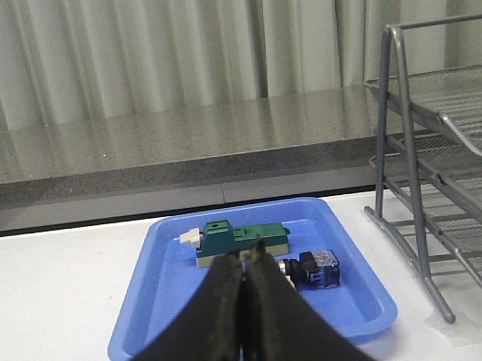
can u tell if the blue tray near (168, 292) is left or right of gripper Left
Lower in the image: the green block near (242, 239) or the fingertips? The fingertips
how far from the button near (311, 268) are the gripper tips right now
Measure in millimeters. Roughly 378 millimeters
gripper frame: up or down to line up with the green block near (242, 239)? Down
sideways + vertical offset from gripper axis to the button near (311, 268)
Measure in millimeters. Right: 80 millimeters; down: 184 millimeters
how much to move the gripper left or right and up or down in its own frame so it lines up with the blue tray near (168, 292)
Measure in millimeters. Left: 79 millimeters; down: 230 millimeters
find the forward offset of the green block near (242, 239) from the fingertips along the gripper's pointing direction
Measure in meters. Roughly 0.402 meters
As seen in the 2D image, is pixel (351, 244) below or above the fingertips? Above
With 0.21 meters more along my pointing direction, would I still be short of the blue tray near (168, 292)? Yep
